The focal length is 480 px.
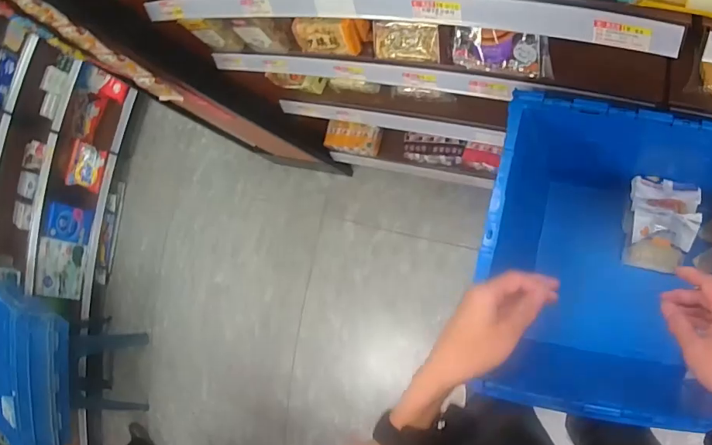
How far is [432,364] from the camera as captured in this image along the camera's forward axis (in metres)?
0.38

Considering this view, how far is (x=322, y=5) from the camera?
601 mm

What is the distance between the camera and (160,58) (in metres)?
1.04

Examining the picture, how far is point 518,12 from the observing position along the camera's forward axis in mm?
472

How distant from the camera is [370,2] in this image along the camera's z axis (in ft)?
1.84

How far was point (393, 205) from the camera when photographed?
5.092 feet

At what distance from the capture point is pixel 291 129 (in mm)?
1449

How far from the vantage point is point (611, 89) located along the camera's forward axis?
0.59m

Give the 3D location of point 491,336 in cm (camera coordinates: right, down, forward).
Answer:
(10.9, 9.6, 37.9)

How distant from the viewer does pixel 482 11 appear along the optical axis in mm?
491
